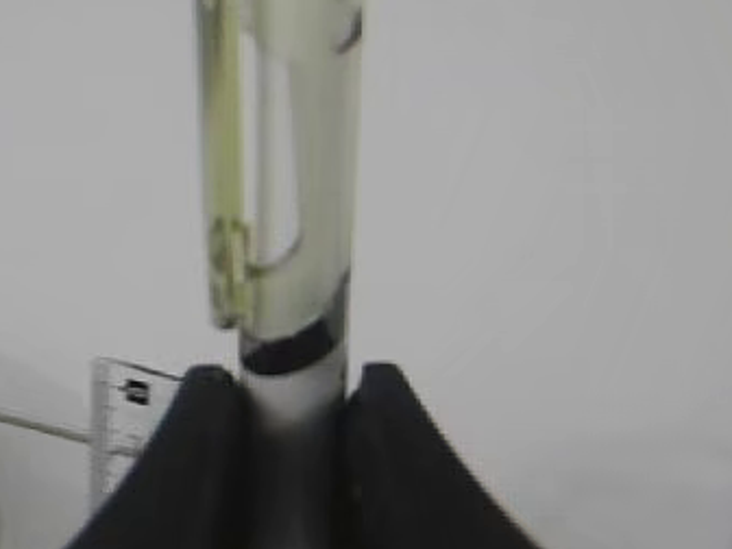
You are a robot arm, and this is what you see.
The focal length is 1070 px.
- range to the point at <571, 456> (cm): 36.3
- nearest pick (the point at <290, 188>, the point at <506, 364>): point at <290, 188>
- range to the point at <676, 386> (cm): 37.9
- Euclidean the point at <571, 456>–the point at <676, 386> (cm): 4.7
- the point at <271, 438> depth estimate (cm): 11.1
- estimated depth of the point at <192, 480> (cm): 9.3
